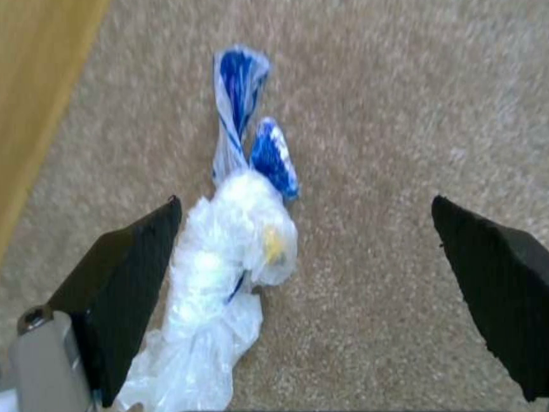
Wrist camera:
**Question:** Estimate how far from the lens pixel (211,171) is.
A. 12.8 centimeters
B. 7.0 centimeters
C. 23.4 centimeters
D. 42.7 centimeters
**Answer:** C.

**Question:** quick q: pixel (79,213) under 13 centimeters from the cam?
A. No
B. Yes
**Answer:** A.

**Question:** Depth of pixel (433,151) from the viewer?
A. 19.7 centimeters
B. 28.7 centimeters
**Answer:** A.

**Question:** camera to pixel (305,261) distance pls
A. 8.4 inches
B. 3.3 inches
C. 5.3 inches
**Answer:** A.

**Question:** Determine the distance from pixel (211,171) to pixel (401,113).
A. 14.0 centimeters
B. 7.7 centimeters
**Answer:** A.

